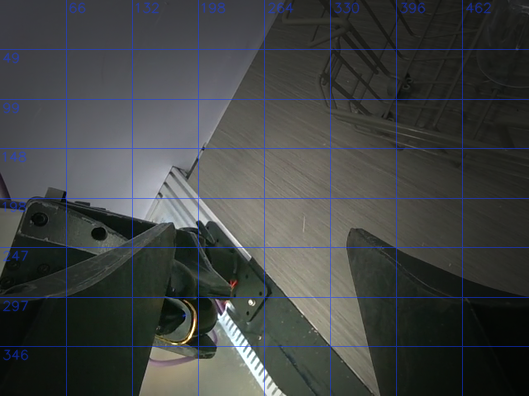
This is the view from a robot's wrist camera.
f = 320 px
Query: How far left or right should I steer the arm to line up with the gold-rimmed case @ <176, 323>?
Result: 1.5 inches to the left.
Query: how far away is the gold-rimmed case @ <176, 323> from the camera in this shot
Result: 5.9 inches.
